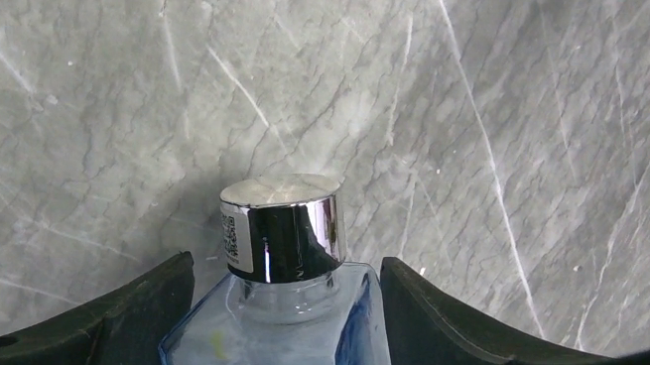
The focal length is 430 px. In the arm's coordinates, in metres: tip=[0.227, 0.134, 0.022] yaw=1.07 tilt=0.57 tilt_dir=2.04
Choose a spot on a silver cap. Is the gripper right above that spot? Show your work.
Silver cap: pixel (282, 215)
Spot straight below the gripper: (283, 268)
Gap right in the picture ≈ -0.007 m
Gap up in the picture ≈ 0.030 m
Picture right, in the arm's axes = (cos(yaw), sin(yaw)) = (cos(1.07), sin(1.07)) = (0.480, 0.877)
Picture up, in the arm's axes = (-sin(yaw), cos(yaw)) = (-0.877, 0.480)
Move = gap right * picture right + gap up * picture up = -0.007 * (0.480, 0.877) + 0.030 * (-0.877, 0.480) = (-0.030, 0.008) m
New position = tip + move = (0.227, 0.134) + (-0.030, 0.008) = (0.197, 0.142) m
Length of the move = sqrt((-0.030)^2 + 0.008^2) = 0.031 m
Lined up (within 0.02 m)? 0.031 >= 0.02, so no
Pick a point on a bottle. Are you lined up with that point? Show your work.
Bottle: pixel (273, 352)
Spot straight below the gripper: (283, 268)
Gap right in the picture ≈ -0.013 m
Gap up in the picture ≈ -0.008 m
Picture right, in the arm's axes = (cos(yaw), sin(yaw)) = (cos(1.07), sin(1.07)) = (0.480, 0.877)
Picture up, in the arm's axes = (-sin(yaw), cos(yaw)) = (-0.877, 0.480)
Move = gap right * picture right + gap up * picture up = -0.013 * (0.480, 0.877) + (-0.008) * (-0.877, 0.480) = (0.001, -0.015) m
New position = tip + move = (0.227, 0.134) + (0.001, -0.015) = (0.228, 0.119) m
Length of the move = sqrt(0.001^2 + (-0.015)^2) = 0.015 m
Lined up (within 0.02 m)? 0.015 < 0.02, so yes
